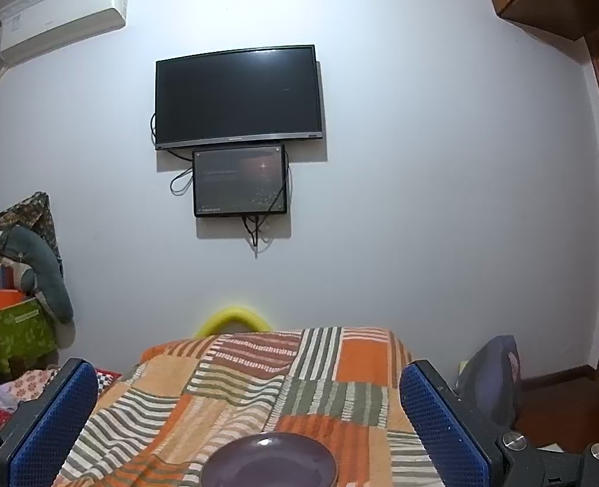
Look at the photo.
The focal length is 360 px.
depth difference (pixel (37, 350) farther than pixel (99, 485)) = 0.99 meters.
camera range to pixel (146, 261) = 1.56 meters.
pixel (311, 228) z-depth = 1.55 meters.
